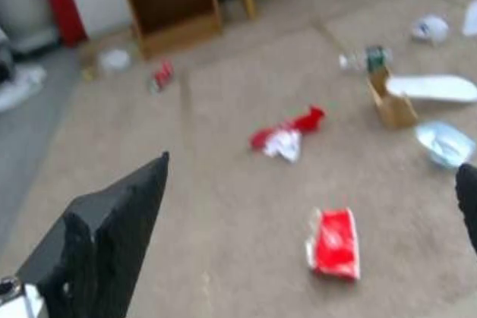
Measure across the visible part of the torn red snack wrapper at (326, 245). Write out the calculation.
Real size ≈ 10.4 cm
Endpoints: (306, 246), (357, 244)
Size in pixels = √((357 − 306)² + (246 − 244)²) = 51 px
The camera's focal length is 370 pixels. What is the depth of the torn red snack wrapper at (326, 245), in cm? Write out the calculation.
Depth = focal length × real size ÷ size in pixels = 370 × 10.4 ÷ 51 = 75.5 cm
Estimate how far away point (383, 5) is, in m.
1.664
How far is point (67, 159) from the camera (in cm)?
127.7
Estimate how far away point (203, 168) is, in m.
1.073
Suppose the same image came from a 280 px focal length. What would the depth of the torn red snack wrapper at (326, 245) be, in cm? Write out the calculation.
Depth = focal length × real size ÷ size in pixels = 280 × 10.4 ÷ 51 = 57.1 cm
